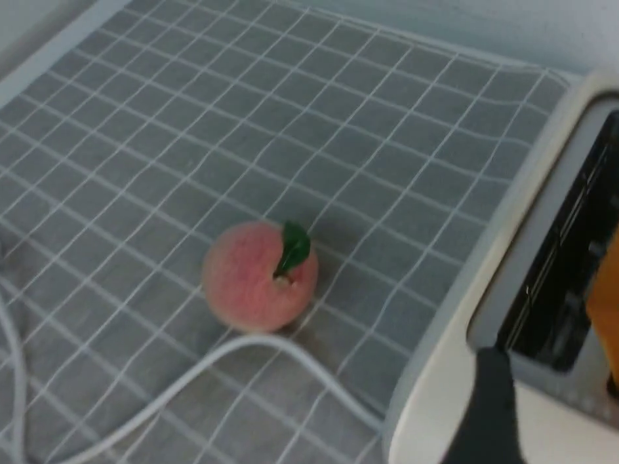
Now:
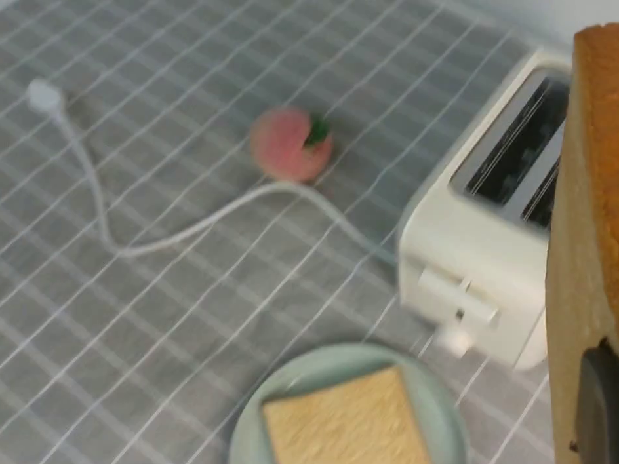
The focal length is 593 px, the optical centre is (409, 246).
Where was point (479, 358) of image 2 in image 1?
out of view
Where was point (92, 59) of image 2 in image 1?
[38, 191]
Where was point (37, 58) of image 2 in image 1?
out of view
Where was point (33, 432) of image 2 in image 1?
out of view
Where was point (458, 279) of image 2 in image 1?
out of view
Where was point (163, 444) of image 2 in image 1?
out of view
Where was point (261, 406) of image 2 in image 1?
out of view
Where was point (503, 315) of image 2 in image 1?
out of view
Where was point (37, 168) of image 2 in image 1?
out of view
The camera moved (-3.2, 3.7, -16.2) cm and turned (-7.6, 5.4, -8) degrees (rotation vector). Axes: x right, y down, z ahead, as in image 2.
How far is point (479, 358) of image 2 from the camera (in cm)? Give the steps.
Match in image 1: out of view, so can't triangulate
Depth ≈ 52.7 cm
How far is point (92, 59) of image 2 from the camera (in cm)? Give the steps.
Match in image 1: (38, 191)
Lens distortion: small
Without the rotation = (38, 191) rotated by (7.6, -5.4, 8) degrees = (-39, 43)
Disparity in x = -39 − 92 = -131 px
Pixels from centre = -39 − 409 = -448 px
Depth = (focal length × move right − pixels from centre × move ahead) / disparity = (593 × (-3.2) − (-448) × (-16.2)) / (-131) = (-1897.6 − 7257.6) / (-131) = -9155.2 / (-131) = 69.9 cm
